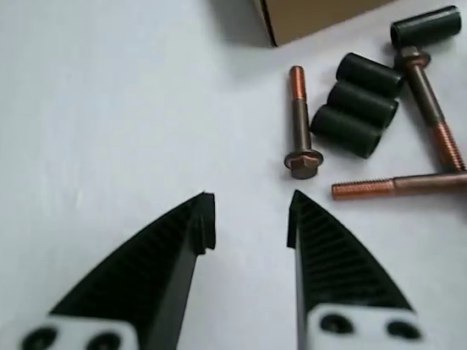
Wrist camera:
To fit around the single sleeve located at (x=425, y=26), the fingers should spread 19mm.
